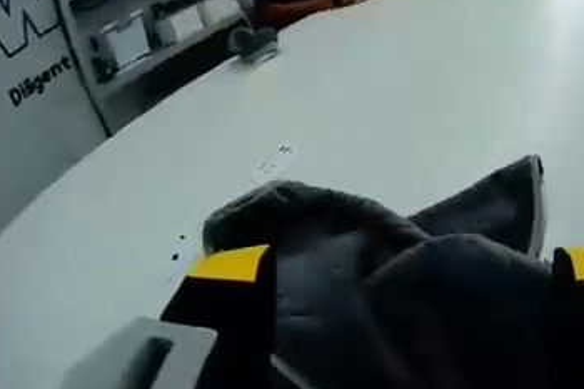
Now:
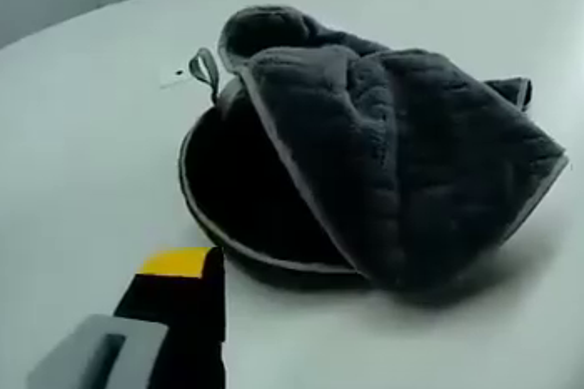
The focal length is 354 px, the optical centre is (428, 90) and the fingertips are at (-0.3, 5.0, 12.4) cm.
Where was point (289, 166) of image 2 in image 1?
out of view
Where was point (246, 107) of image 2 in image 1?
[291, 379]
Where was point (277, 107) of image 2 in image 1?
[314, 375]
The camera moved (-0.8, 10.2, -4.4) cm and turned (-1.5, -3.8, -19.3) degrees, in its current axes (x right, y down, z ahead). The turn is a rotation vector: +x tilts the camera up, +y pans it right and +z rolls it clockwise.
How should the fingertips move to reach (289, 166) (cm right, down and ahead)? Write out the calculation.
Match in image 1: out of view, so can't triangulate
Depth by eye ≈ 16.3 cm
Right of the camera ≈ -6.9 cm
Down from the camera ≈ 3.8 cm
Offset = (right, down, depth) − fingertips = (-6.9, 3.8, 16.3) − (-0.3, 5.0, 12.4) = (-6.6, -1.2, 3.9) cm
Between the fingers? no
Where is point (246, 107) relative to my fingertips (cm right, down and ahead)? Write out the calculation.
Match in image 1: (291, 379)
Lens distortion: too large to triangulate
Depth by eye ≈ 17.7 cm
Right of the camera ≈ -10.1 cm
Down from the camera ≈ 1.0 cm
Offset = (right, down, depth) − fingertips = (-10.1, 1.0, 17.7) − (-0.3, 5.0, 12.4) = (-9.8, -4.0, 5.3) cm
Between the fingers? no
